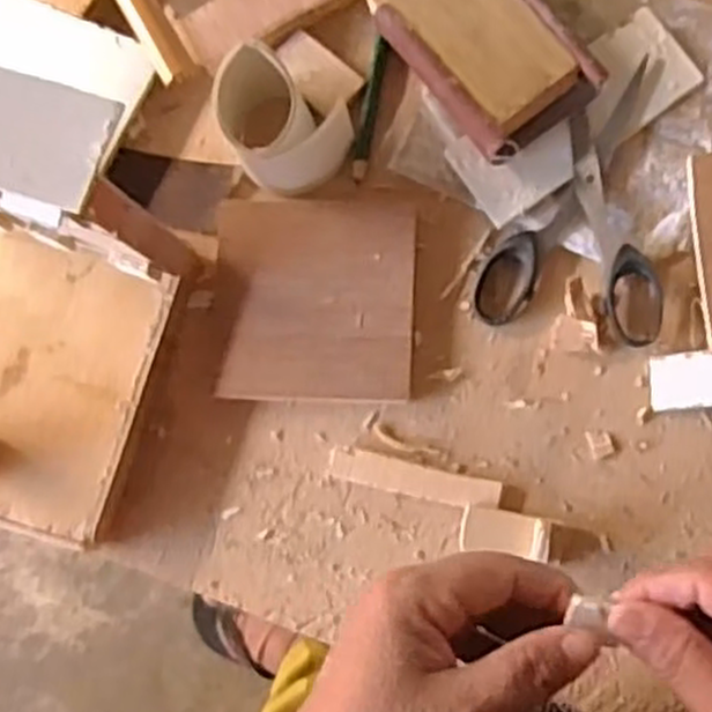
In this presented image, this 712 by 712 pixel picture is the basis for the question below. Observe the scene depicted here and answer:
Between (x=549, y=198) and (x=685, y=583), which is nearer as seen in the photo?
(x=685, y=583)

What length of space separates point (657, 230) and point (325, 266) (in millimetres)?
168

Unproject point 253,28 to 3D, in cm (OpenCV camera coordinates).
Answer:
(-5.3, -17.3, 50.0)

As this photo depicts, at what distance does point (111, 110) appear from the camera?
1.097ft

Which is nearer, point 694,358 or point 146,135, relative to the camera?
point 694,358

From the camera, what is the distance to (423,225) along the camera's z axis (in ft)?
1.562

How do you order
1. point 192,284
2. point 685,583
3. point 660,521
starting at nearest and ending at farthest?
point 685,583
point 660,521
point 192,284

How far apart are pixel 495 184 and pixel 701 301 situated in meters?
0.118

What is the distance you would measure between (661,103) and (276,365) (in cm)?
23.6

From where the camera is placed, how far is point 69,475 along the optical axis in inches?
18.08

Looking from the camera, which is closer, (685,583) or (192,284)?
(685,583)

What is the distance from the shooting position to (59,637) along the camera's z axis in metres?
1.330

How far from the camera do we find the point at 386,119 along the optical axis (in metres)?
0.490

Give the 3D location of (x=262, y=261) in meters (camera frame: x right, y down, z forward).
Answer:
(-0.046, -0.047, 0.473)

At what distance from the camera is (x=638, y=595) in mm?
331

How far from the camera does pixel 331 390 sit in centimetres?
46.1

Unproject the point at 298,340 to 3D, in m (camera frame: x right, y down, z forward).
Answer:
(-0.028, -0.008, 0.463)

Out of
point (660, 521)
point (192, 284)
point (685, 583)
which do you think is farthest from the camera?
point (192, 284)

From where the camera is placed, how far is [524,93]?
17.83 inches

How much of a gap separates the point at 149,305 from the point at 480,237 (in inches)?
6.62

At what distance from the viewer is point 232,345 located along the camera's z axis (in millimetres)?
473

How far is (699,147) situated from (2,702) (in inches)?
48.66

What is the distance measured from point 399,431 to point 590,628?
0.158m
